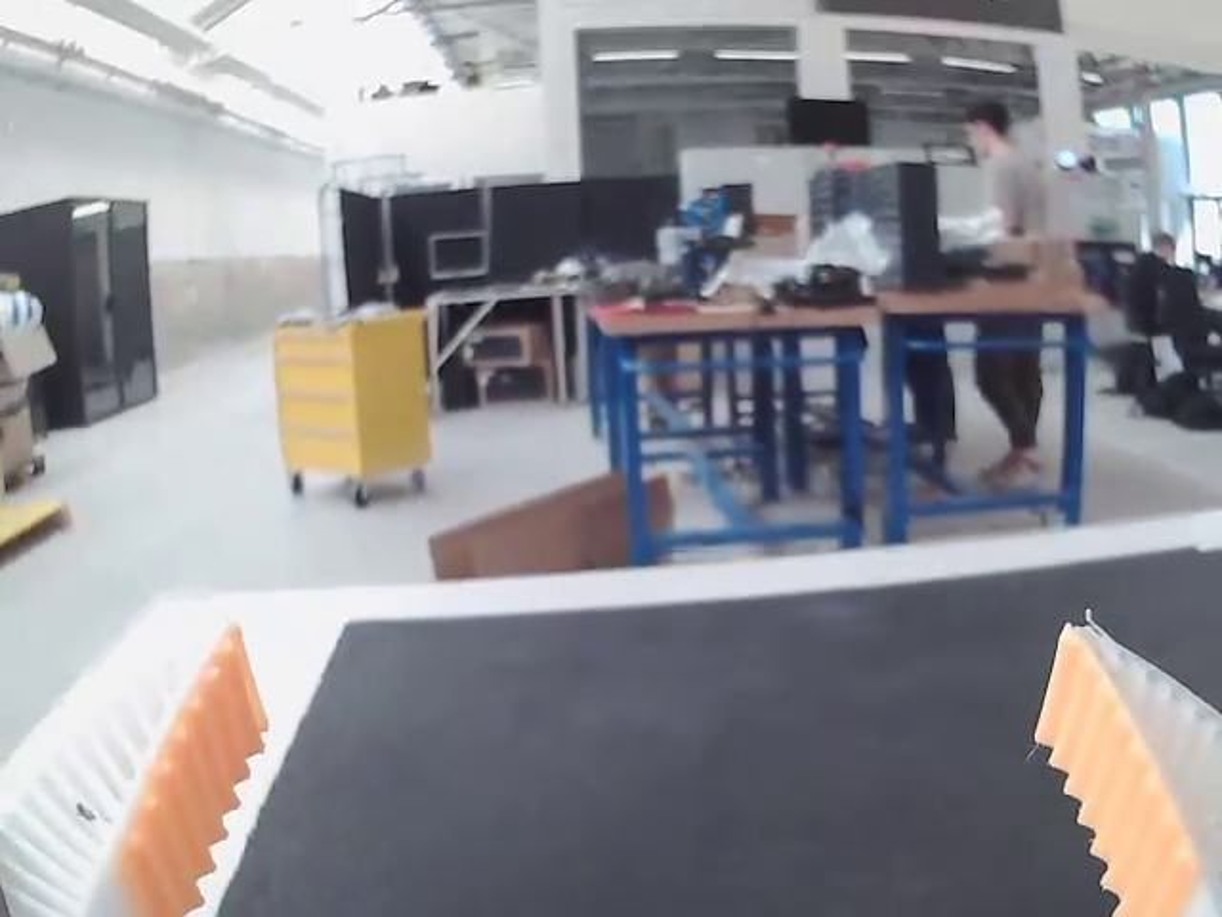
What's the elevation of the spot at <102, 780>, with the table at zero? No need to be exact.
It's 281 millimetres up.
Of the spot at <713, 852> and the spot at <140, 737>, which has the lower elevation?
It's the spot at <713, 852>.
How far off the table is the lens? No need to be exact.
It's 328 millimetres up.
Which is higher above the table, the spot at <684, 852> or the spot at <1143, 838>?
The spot at <1143, 838> is higher.
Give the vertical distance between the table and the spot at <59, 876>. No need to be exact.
It's 278 millimetres up.
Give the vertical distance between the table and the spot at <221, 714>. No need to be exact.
Its height is 279 millimetres.
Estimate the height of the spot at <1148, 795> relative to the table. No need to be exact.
Its height is 273 millimetres.
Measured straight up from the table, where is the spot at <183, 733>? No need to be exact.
Its height is 282 millimetres.
